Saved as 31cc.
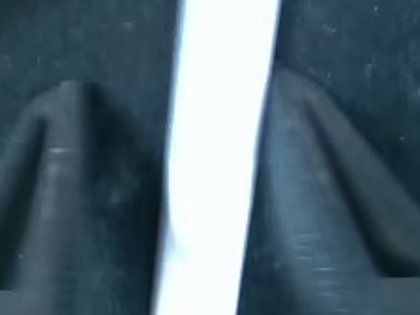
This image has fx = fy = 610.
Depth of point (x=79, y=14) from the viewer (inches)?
4.7
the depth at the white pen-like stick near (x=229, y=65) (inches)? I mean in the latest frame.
4.5
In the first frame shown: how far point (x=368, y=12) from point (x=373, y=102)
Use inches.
0.7
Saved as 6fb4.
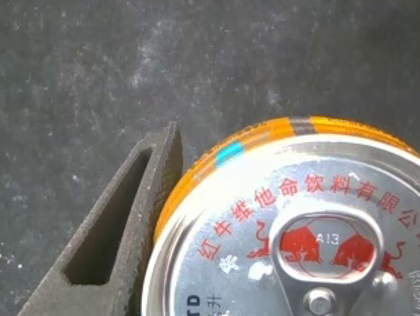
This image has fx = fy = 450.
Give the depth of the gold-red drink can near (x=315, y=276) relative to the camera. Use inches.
2.9
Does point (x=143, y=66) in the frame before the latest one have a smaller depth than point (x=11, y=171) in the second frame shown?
yes
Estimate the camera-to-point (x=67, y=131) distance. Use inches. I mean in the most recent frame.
6.5
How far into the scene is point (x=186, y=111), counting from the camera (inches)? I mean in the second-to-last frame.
4.6
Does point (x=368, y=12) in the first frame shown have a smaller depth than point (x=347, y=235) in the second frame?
no
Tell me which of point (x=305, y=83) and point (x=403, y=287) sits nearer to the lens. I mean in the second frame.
point (x=403, y=287)
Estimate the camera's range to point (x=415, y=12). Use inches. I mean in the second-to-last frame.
5.0
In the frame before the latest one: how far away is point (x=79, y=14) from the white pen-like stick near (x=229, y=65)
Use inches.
1.3
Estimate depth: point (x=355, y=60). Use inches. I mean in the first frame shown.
5.0
